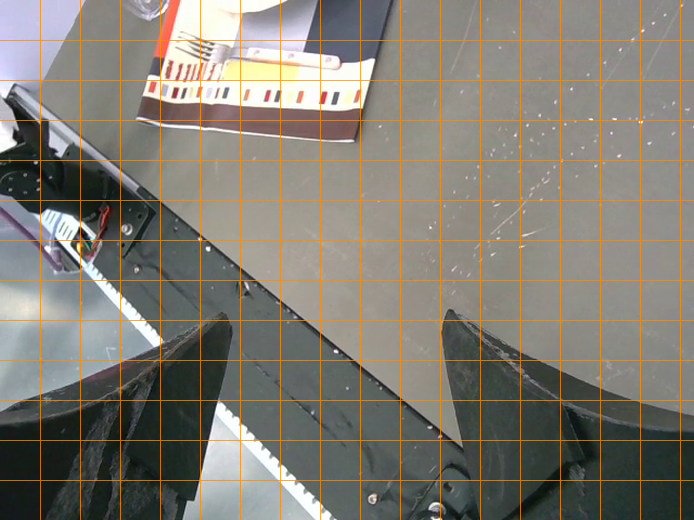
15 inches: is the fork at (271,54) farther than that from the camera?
Yes
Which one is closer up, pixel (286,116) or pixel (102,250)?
Pixel (286,116)
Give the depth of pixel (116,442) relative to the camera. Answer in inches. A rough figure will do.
~3 inches
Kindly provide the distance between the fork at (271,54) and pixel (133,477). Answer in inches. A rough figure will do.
~19 inches
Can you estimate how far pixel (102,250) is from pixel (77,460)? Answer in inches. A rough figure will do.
~21 inches
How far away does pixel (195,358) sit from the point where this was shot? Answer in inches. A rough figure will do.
~4 inches
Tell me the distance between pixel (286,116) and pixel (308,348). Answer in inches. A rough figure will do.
~9 inches
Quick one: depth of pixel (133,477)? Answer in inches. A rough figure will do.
~3 inches
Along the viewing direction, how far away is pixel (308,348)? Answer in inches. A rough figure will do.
~16 inches
